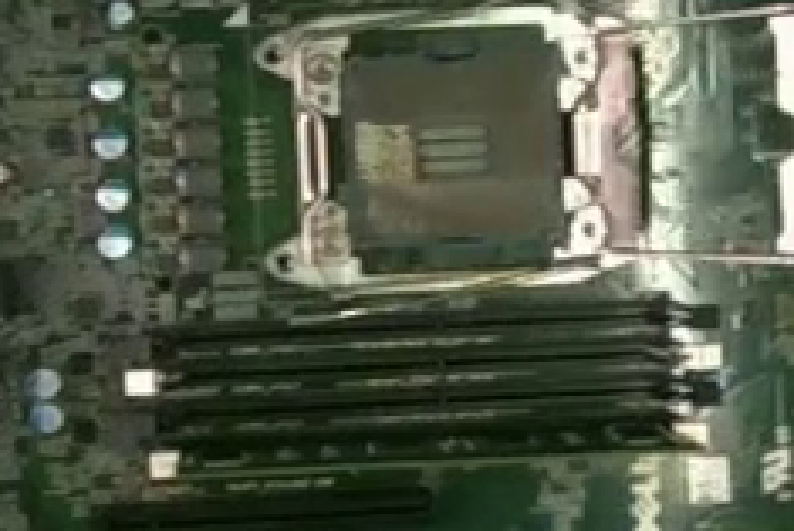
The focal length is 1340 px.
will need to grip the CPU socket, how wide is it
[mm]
~93 mm

